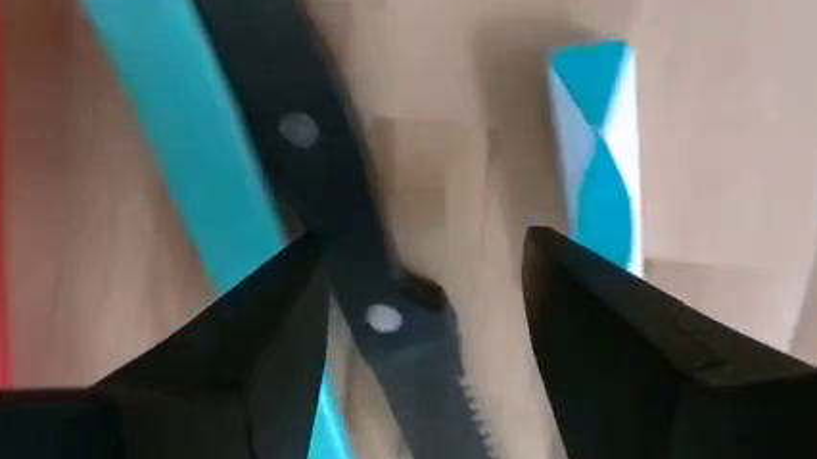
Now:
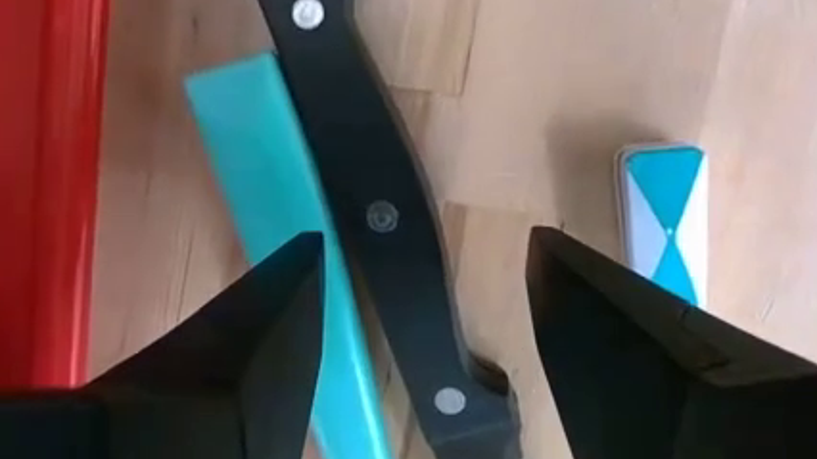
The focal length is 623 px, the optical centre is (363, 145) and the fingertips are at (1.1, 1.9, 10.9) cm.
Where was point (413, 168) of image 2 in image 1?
[331, 81]
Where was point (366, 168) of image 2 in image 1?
[281, 82]
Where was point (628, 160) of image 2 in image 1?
[550, 57]
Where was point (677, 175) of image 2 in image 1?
[604, 75]
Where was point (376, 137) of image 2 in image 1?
[291, 50]
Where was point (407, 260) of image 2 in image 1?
[331, 177]
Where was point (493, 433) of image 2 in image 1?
[433, 351]
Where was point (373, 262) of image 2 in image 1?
[294, 178]
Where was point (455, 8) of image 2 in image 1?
out of view
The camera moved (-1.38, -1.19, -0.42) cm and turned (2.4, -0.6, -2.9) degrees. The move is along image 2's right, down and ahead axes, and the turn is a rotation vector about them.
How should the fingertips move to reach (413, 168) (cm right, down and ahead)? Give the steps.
Match in image 1: (331, 81)
Lens distortion: small
Without the rotation = (331, 81) rotated by (-2.4, 0.6, 2.9) degrees = (340, 106)
Disparity in x = 340 − 413 = -73 px
Pixels from centre = 340 − 363 = -23 px
Depth = (focal length × move right − pixels from centre × move ahead) ÷ disparity = (623 × (-1.38) − (-23) × (-0.42)) ÷ (-73) = (-859.74 − 9.66) ÷ (-73) = -869.4 ÷ (-73) = 11.9 cm
Right of the camera = (x − centre x) × depth ÷ focal length = (413 − 363) × 11.9 ÷ 623 = 1.0 cm
Down from the camera = (y − centre y) × depth ÷ focal length = (168 − 145) × 11.9 ÷ 623 = 0.4 cm
Offset = (right, down, depth) − fingertips = (1.0, 0.4, 11.9) − (1.1, 1.9, 10.9) = (-0.1, -1.5, 1.0) cm
Is that point where the fingertips would close? maybe
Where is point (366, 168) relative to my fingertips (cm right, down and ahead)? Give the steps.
Match in image 1: (281, 82)
Lens distortion: small
Without the rotation = (281, 82) rotated by (-2.4, 0.6, 2.9) degrees = (291, 104)
Disparity in x = 291 − 366 = -75 px
Pixels from centre = 291 − 363 = -72 px
Depth = (focal length × move right − pixels from centre × move ahead) ÷ disparity = (623 × (-1.38) − (-72) × (-0.42)) ÷ (-75) = (-859.74 − 30.24) ÷ (-75) = -889.98 ÷ (-75) = 11.9 cm
Right of the camera = (x − centre x) × depth ÷ focal length = (366 − 363) × 11.9 ÷ 623 = 0.1 cm
Down from the camera = (y − centre y) × depth ÷ focal length = (168 − 145) × 11.9 ÷ 623 = 0.4 cm
Offset = (right, down, depth) − fingertips = (0.1, 0.4, 11.9) − (1.1, 1.9, 10.9) = (-1.0, -1.5, 1.0) cm
Is that point where the fingertips would close? maybe
